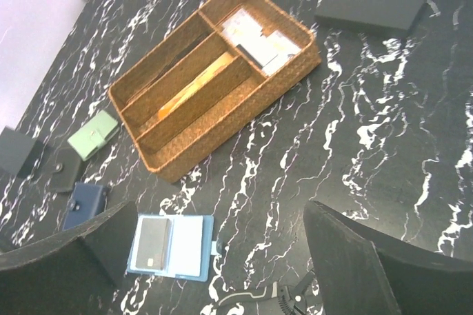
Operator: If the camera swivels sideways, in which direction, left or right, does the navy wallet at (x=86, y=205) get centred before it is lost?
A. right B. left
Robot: B.
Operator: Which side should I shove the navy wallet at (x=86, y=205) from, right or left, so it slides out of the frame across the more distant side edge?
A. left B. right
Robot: A.
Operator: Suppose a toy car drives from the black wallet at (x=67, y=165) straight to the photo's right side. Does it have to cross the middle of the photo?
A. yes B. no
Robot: A.
